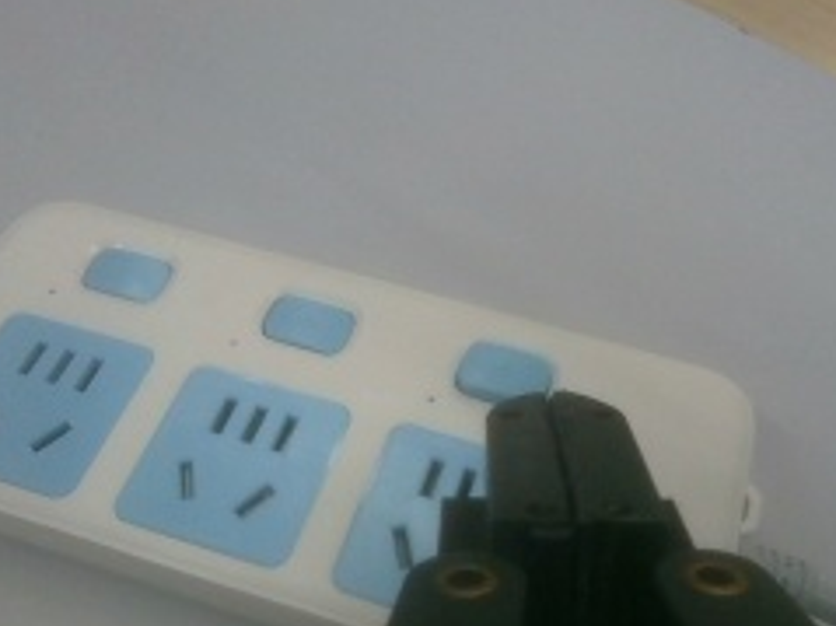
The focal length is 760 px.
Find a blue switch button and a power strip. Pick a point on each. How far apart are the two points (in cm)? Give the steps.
Blue switch button: at (505, 372), depth ~ 15.2 cm
Power strip: at (176, 400), depth ~ 14.7 cm
Difference across the image ~ 6.4 cm
Depth difference = 15.2 - 14.7 = 0.5 cm
Straight-line distance = sqrt(difference across the image**2 + depth difference**2) = sqrt(6.4**2 + 0.5**2) = 6.4 cm
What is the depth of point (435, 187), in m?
0.217
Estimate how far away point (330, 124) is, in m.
0.227
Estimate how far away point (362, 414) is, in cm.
14.7
